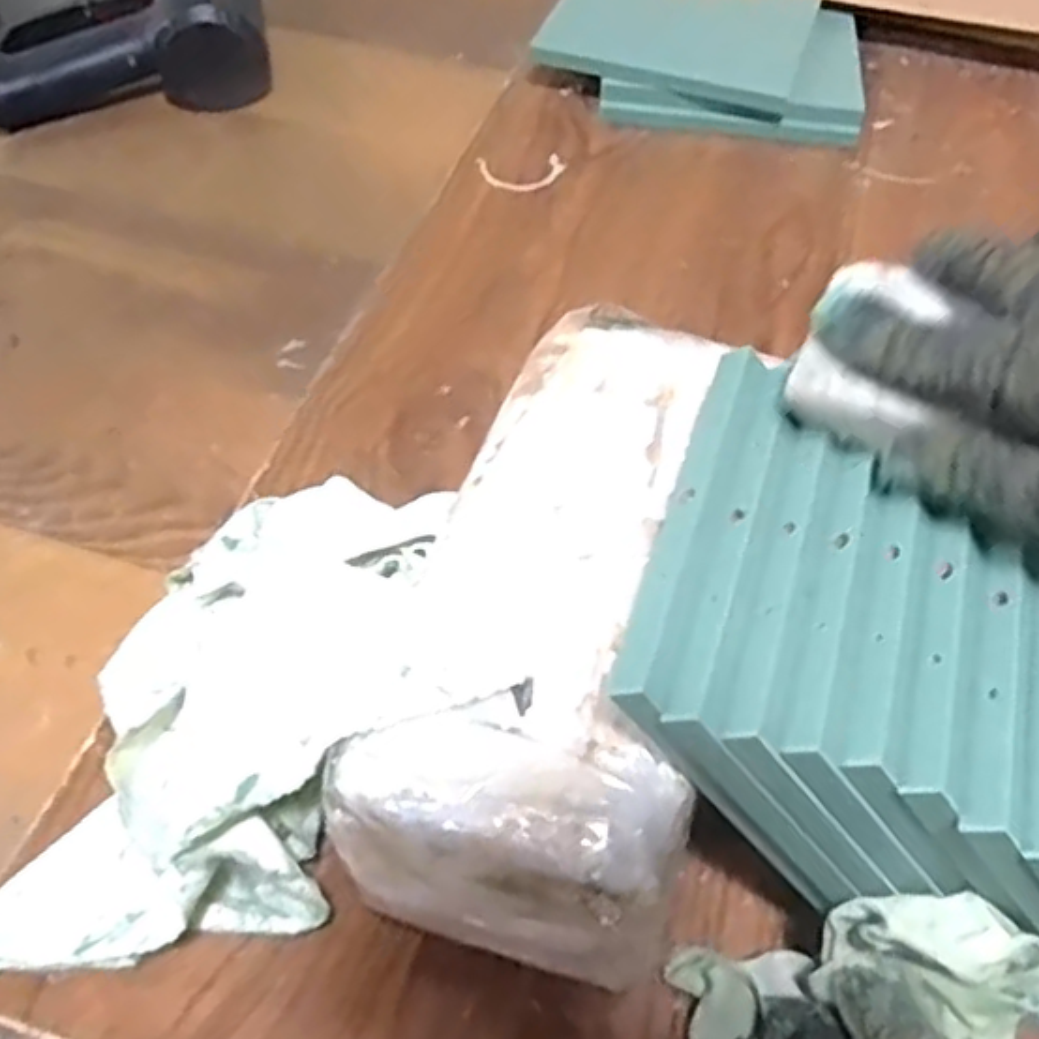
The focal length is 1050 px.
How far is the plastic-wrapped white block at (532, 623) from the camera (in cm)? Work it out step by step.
Edge pixels: (618, 312), (471, 947)
Actual size: about 24.2 cm
Size in the image = sqrt((618 - 471)^2 + (947 - 312)^2) = 652 px
Distance from the camera = focal length * actual size / size in the image = 1050 * 24.2 / 652 = 39.0 cm
